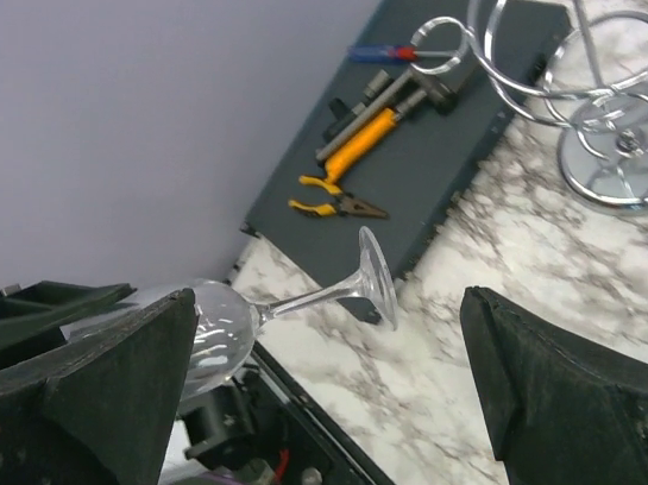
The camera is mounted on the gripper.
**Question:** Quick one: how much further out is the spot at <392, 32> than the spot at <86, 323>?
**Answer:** ~40.4 cm

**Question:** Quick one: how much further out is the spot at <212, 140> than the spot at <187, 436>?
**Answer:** ~18.2 cm

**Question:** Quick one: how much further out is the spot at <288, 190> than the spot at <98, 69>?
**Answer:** ~13.7 cm

